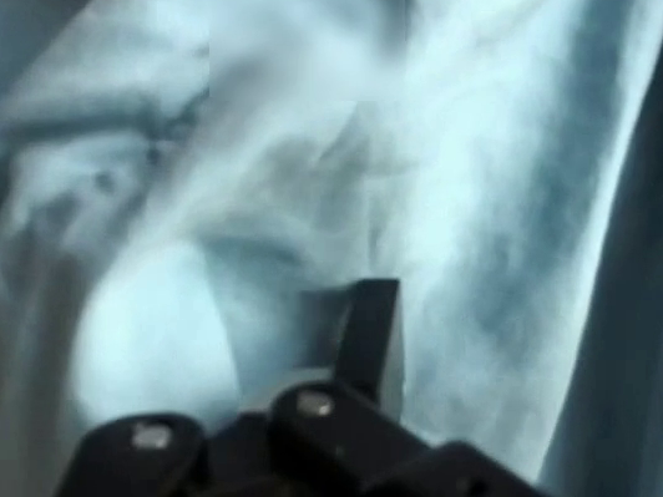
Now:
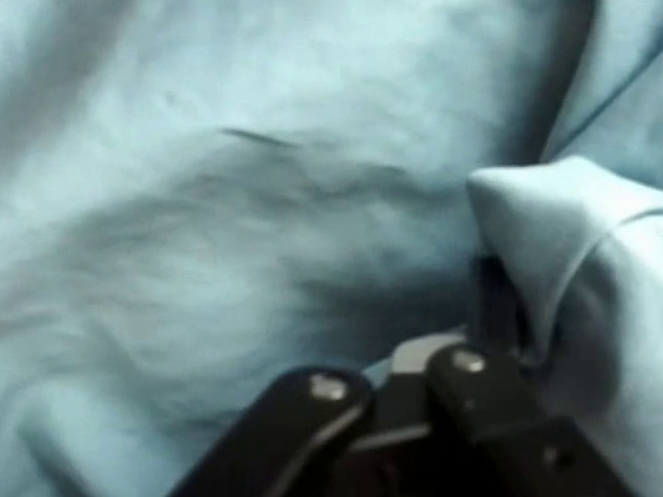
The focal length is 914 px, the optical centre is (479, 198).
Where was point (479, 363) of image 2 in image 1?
on the gripper
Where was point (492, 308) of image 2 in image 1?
on the gripper
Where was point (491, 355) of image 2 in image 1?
on the gripper
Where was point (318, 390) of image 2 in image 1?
on the gripper
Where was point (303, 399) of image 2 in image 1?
on the gripper
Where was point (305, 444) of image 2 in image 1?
on the gripper
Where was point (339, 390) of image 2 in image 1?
on the gripper
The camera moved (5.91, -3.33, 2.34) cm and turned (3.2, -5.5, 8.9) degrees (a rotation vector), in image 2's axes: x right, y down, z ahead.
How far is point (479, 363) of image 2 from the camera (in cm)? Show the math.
In image 1: it moves with the camera, so can't triangulate
Estimated depth: about 12.4 cm
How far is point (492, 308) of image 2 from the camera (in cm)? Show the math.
In image 1: it moves with the camera, so can't triangulate
Estimated depth: about 14.3 cm
